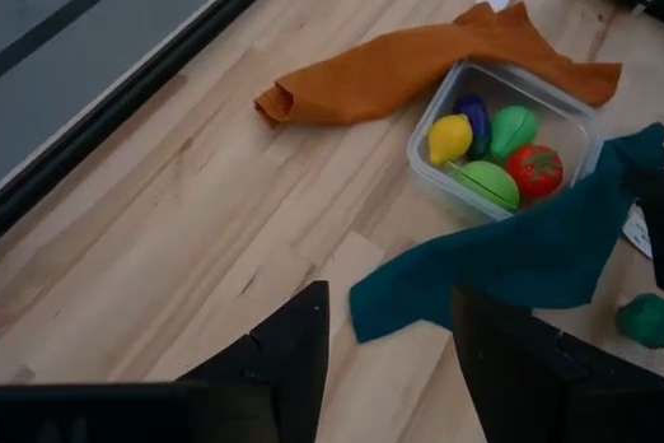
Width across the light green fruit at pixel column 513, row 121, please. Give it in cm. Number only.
5.2
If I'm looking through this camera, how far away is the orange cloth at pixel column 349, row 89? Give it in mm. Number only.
459
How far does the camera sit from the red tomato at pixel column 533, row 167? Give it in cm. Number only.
41.5
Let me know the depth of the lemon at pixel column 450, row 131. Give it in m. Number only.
0.423
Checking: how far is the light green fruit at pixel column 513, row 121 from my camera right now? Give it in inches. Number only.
17.1
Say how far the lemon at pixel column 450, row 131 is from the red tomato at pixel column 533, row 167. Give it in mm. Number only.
91
